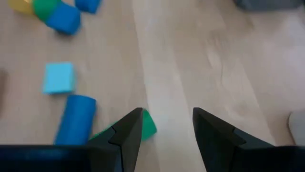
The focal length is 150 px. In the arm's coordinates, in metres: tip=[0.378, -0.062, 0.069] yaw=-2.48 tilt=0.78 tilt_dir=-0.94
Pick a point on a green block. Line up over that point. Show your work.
Green block: at (148, 126)
Going straight down, the gripper lands at: (161, 129)
Offset right in the image ≈ -0.015 m
Offset up in the image ≈ -0.001 m
Image right, in the arm's axes = (cos(yaw), sin(yaw)) = (cos(-2.48), sin(-2.48)) = (-0.789, -0.614)
Image up, in the arm's axes = (-sin(yaw), cos(yaw)) = (0.614, -0.789)
Move = offset right × image right + offset up × image up = -0.015 × (-0.789, -0.614) + (-0.001) × (0.614, -0.789) = (0.011, 0.010) m
New position = tip + move = (0.378, -0.062) + (0.011, 0.010) = (0.389, -0.052) m
Length of the move = √(0.011² + 0.010²) = 0.015 m
Lined up to begin with (within 0.02 m)? 0.015 < 0.02, so yes
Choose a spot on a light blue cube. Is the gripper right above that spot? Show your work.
Light blue cube: at (59, 77)
Going straight down, the gripper lands at: (161, 129)
Offset right in the image ≈ -0.118 m
Offset up in the image ≈ 0.052 m
Image right, in the arm's axes = (cos(yaw), sin(yaw)) = (cos(-2.48), sin(-2.48)) = (-0.789, -0.614)
Image up, in the arm's axes = (-sin(yaw), cos(yaw)) = (0.614, -0.789)
Move = offset right × image right + offset up × image up = -0.118 × (-0.789, -0.614) + 0.052 × (0.614, -0.789) = (0.125, 0.031) m
New position = tip + move = (0.378, -0.062) + (0.125, 0.031) = (0.503, -0.031) m
Length of the move = √(0.125² + 0.031²) = 0.129 m
Lined up (within 0.02 m)? 0.129 ≥ 0.02, so no
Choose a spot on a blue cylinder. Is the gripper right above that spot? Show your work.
Blue cylinder: at (75, 121)
Going straight down, the gripper lands at: (161, 129)
Offset right in the image ≈ -0.086 m
Offset up in the image ≈ 0.002 m
Image right, in the arm's axes = (cos(yaw), sin(yaw)) = (cos(-2.48), sin(-2.48)) = (-0.789, -0.614)
Image up, in the arm's axes = (-sin(yaw), cos(yaw)) = (0.614, -0.789)
Move = offset right × image right + offset up × image up = -0.086 × (-0.789, -0.614) + 0.002 × (0.614, -0.789) = (0.069, 0.051) m
New position = tip + move = (0.378, -0.062) + (0.069, 0.051) = (0.447, -0.011) m
Length of the move = √(0.069² + 0.051²) = 0.086 m
Lined up (within 0.02 m)? 0.086 ≥ 0.02, so no
